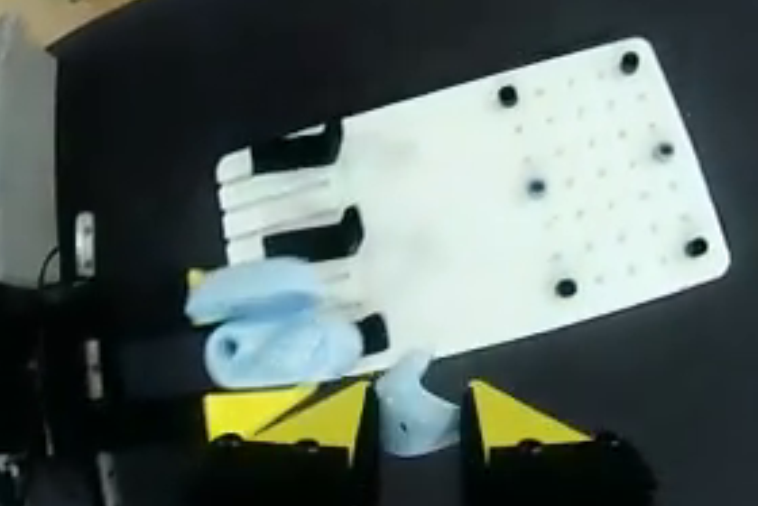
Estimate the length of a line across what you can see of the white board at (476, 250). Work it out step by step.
Real size ≈ 15.6 cm
Opposite edges: (431, 96), (504, 342)
Apparent size = √((504 − 431)² + (342 − 96)²) = 257 px
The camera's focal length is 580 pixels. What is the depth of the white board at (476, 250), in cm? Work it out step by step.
Distance = focal length × real size / apparent size = 580 × 15.6 / 257 = 35.2 cm
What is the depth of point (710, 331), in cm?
29.9
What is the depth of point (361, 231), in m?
0.308
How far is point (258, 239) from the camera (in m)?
0.353
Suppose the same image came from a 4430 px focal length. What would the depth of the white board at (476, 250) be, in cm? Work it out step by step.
Distance = focal length × real size / apparent size = 4430 × 15.6 / 257 = 268.9 cm
